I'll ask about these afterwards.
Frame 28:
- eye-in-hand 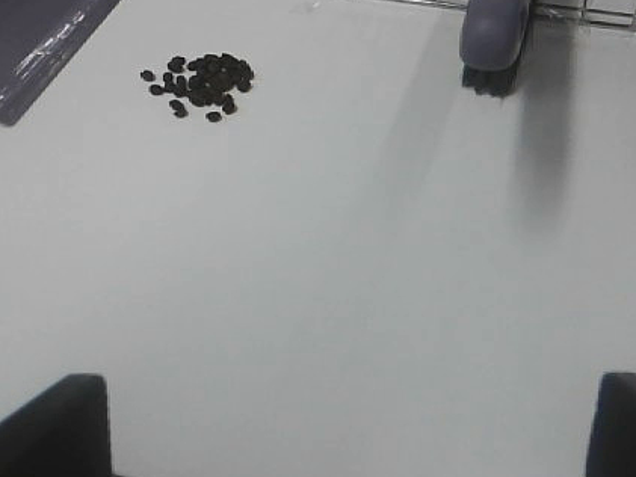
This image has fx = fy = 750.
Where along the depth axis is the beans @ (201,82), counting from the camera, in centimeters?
53.0
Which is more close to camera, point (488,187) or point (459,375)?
point (459,375)
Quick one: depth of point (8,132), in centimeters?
51.4
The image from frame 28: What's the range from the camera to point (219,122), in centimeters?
50.6
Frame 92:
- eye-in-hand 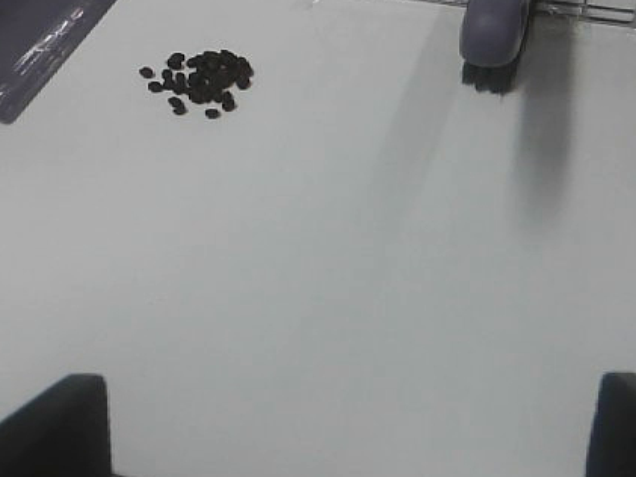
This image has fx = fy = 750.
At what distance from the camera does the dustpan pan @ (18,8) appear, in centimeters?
59.9
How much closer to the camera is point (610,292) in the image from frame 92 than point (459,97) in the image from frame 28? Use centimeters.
10.9
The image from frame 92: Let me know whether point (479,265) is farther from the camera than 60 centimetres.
No
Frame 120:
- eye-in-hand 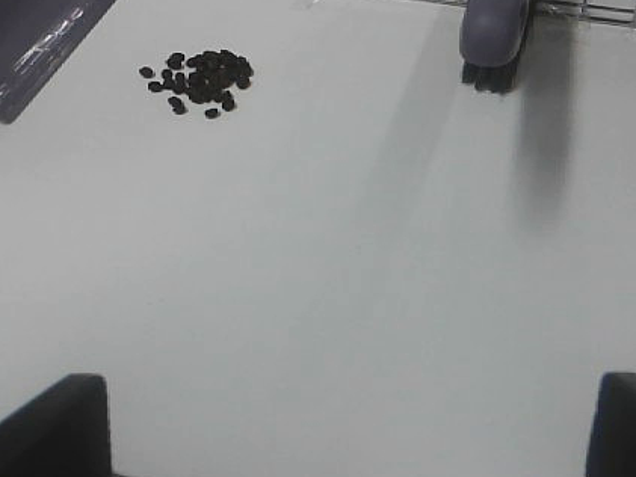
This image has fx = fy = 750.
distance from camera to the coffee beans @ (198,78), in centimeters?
52.7
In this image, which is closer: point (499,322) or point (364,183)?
point (499,322)
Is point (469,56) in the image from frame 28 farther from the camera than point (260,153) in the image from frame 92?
No
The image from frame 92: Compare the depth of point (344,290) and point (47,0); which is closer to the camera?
point (344,290)
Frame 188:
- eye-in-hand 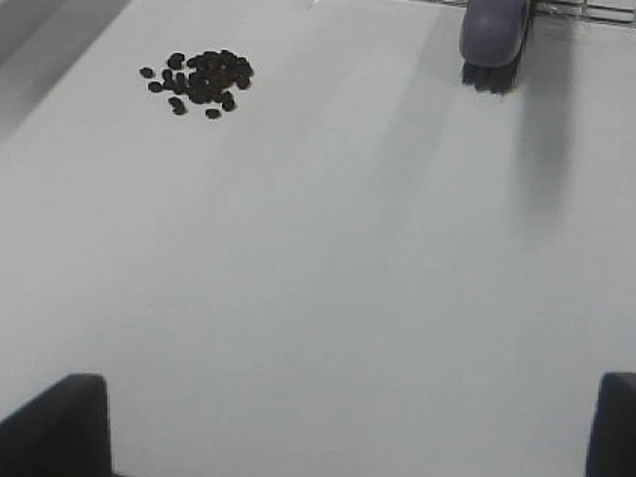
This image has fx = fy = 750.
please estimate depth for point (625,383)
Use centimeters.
11.0
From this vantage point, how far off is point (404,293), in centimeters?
40.6
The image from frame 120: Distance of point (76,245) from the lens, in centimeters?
44.5
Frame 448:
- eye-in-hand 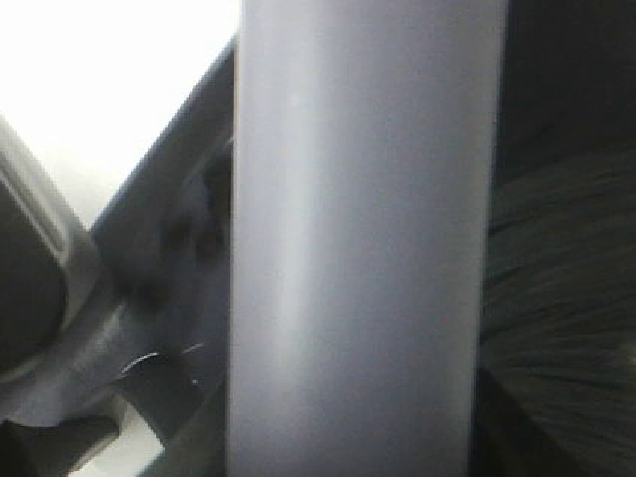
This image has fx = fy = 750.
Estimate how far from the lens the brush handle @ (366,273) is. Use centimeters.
7.9
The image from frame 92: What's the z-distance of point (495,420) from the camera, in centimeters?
35.8
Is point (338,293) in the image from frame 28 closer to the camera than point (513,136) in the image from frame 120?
Yes
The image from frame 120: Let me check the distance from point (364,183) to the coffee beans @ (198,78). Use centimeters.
15.2
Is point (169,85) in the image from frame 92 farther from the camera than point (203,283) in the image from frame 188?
Yes
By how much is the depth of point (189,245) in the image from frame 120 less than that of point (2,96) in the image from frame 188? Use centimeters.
9.6
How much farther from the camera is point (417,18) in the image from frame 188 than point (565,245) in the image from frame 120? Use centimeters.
14.0
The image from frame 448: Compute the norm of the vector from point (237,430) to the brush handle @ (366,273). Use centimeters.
2.4
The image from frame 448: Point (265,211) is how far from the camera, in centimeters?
8.1
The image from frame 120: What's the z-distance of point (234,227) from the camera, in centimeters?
44.5
